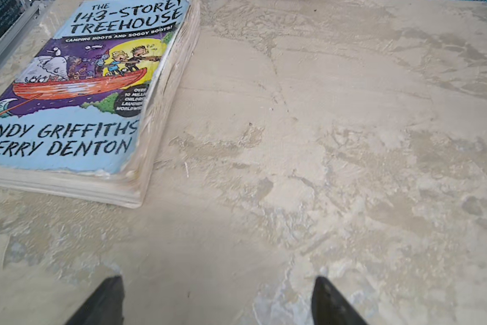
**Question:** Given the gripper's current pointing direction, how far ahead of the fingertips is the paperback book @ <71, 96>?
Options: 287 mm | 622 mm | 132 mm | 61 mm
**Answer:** 132 mm

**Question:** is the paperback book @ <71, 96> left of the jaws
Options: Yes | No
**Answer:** Yes

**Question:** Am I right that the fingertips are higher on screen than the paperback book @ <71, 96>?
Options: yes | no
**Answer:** no

